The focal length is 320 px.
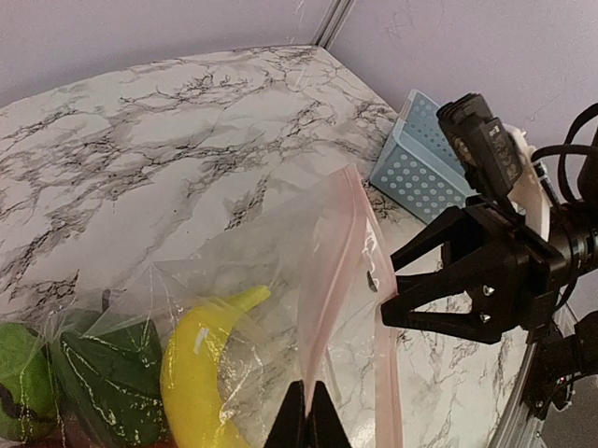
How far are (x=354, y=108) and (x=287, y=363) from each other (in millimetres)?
438

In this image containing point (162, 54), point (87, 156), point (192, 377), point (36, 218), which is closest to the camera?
point (192, 377)

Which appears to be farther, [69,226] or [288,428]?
[69,226]

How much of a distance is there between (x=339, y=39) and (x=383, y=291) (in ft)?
2.172

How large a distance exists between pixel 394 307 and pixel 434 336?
0.211 m

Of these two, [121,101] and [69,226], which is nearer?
[69,226]

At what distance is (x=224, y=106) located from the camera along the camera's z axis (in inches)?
15.68

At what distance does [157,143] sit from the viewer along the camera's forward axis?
1.064 ft

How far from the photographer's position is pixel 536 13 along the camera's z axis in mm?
345

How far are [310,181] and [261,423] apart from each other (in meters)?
0.274

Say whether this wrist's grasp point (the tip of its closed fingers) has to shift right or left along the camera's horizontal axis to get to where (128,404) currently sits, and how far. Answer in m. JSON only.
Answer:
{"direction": "left", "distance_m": 0.116}

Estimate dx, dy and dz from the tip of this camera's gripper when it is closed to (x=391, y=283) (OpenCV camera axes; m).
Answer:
(0.048, -0.023, 0.079)

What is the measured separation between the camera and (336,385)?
0.857ft

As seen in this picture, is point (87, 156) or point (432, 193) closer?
point (87, 156)

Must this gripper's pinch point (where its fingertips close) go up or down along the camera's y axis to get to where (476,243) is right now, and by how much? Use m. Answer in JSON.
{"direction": "up", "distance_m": 0.044}

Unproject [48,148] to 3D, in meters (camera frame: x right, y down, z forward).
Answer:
(-0.286, -0.091, 0.263)

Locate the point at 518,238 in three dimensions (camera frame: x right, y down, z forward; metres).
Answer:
(0.124, 0.005, 0.154)

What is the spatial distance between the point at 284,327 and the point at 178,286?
10.0cm

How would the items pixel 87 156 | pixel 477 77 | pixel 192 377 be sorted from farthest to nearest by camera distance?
pixel 477 77 → pixel 87 156 → pixel 192 377

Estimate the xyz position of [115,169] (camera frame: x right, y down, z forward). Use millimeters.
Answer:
(-199, -64, 286)

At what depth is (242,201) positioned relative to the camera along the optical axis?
32.8 centimetres

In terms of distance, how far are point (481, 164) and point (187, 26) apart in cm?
48.0

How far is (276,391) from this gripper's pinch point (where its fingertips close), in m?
0.162

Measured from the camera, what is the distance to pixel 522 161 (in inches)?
5.53

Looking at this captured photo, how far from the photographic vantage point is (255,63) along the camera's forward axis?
0.488 metres

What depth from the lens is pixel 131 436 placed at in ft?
0.505

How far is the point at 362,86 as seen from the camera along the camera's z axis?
1.929 feet
